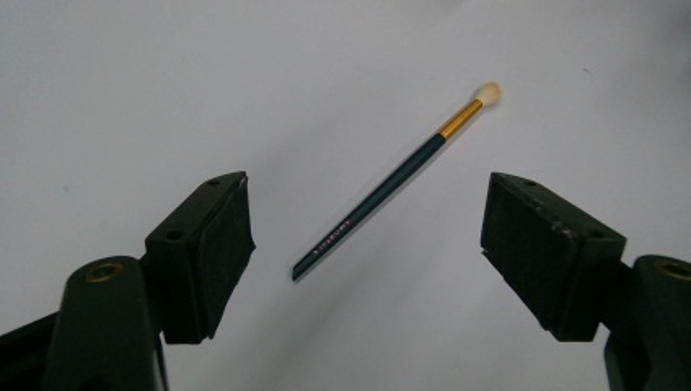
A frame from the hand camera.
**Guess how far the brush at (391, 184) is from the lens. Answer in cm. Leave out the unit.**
18.5

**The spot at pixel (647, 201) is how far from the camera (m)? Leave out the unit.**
0.202

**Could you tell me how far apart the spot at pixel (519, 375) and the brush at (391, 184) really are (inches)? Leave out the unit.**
4.2

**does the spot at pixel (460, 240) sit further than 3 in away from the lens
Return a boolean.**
True

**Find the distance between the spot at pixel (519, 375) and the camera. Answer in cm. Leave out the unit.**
16.2

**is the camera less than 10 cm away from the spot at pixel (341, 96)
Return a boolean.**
False

